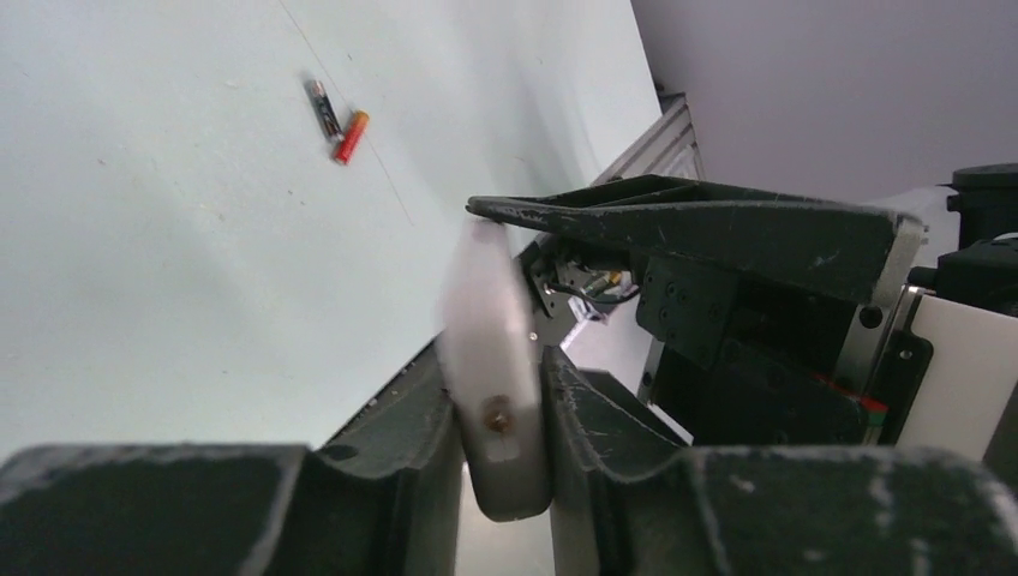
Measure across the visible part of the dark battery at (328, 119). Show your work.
Physical size ≈ 4.4 cm
Edge pixels: (312, 81), (337, 141)
Size in pixels = sqrt((337 - 312)^2 + (141 - 81)^2) = 65 px
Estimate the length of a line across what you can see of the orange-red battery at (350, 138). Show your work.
Physical size ≈ 4.2 cm
Edge pixels: (340, 160), (364, 113)
Size in pixels = sqrt((364 - 340)^2 + (160 - 113)^2) = 53 px
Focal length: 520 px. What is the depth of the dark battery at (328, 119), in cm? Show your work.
Distance = focal length * physical size / size in pixels = 520 * 4.4 / 65 = 35.2 cm
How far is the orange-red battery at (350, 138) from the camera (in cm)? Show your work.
Distance = focal length * physical size / size in pixels = 520 * 4.2 / 53 = 41.2 cm
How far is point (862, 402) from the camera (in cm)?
13.1
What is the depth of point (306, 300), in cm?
37.9
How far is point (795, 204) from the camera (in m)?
0.13
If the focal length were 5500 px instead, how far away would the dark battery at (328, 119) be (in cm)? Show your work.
Distance = focal length * physical size / size in pixels = 5500 * 4.4 / 65 = 372.3 cm
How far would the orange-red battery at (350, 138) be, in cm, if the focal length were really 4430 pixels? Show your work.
Distance = focal length * physical size / size in pixels = 4430 * 4.2 / 53 = 351.1 cm
